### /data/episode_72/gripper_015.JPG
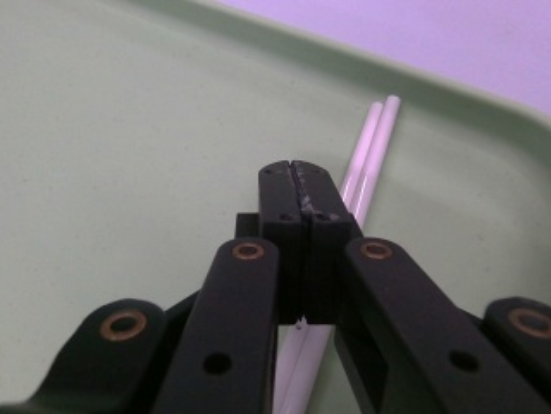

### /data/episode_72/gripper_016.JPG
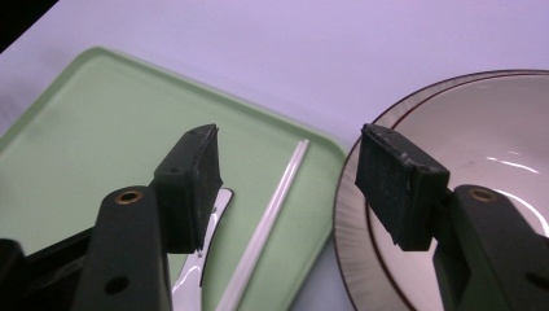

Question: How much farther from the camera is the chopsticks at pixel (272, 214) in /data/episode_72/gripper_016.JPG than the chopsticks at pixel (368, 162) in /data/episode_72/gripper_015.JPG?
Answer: 8.5 centimeters

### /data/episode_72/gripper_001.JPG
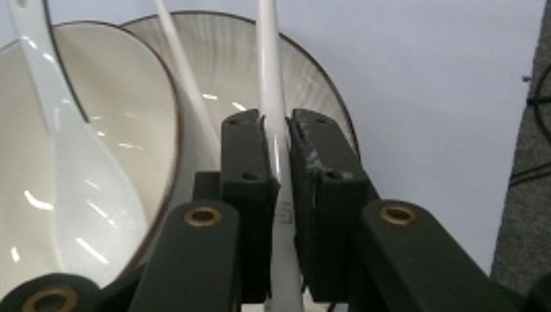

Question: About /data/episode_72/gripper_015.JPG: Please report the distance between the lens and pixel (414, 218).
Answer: 10.0 centimeters

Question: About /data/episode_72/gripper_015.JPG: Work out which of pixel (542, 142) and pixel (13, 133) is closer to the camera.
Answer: Pixel (542, 142)

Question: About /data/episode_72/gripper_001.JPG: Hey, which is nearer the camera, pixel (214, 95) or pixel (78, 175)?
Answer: Pixel (78, 175)

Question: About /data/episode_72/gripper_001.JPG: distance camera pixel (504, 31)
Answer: 20.5 centimeters

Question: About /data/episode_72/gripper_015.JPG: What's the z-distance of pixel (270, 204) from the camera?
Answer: 8.3 centimeters

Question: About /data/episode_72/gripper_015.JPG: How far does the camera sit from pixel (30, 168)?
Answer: 14.2 centimeters

